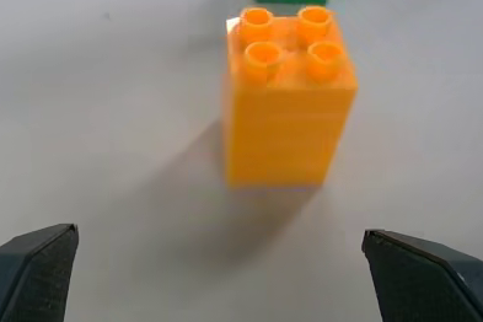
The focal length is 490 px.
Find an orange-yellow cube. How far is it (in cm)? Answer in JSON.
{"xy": [290, 76], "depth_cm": 12.7}
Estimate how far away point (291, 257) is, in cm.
13.2
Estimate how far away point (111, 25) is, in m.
0.201
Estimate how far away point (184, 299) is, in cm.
12.2
